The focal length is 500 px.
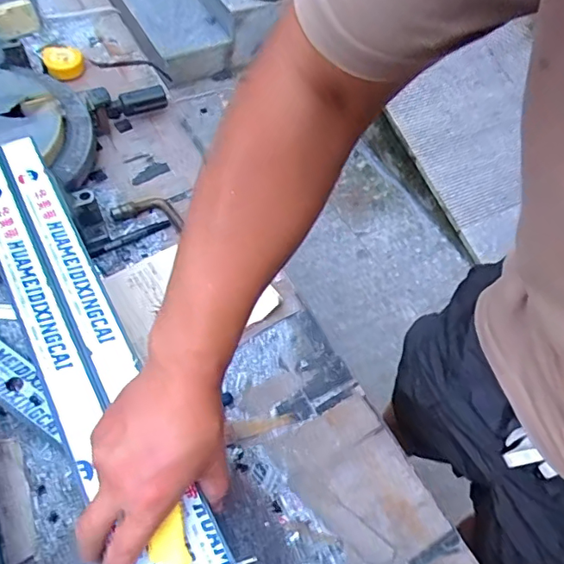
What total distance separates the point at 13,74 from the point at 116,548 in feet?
2.694

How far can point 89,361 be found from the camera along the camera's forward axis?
48.6 centimetres

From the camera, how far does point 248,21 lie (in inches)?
82.49

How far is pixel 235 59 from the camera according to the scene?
2.215m

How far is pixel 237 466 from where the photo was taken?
0.602m

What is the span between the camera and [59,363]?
1.592 feet

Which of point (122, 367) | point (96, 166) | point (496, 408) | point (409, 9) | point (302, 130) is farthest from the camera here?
point (96, 166)

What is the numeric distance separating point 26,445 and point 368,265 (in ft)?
4.145

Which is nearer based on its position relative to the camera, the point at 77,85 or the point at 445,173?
the point at 77,85

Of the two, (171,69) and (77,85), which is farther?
(171,69)

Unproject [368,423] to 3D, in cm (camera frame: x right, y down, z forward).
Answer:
(10.6, 17.3, 61.8)

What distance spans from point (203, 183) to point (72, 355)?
0.764 feet

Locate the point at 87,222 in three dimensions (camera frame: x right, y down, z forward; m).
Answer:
(-0.287, -0.088, 0.742)

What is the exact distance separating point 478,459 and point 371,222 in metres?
1.203

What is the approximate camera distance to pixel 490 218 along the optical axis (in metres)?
1.702

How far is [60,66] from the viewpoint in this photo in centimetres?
95.3

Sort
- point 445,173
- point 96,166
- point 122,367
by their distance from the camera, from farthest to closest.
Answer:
point 445,173 > point 96,166 > point 122,367

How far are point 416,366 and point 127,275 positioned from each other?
0.443m

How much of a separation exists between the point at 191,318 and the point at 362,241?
1425 millimetres

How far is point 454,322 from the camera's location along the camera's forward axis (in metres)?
0.658

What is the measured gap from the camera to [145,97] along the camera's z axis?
86.8 centimetres

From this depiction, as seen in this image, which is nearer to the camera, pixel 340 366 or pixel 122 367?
pixel 122 367

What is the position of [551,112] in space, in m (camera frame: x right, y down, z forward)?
(0.136, -0.085, 0.254)
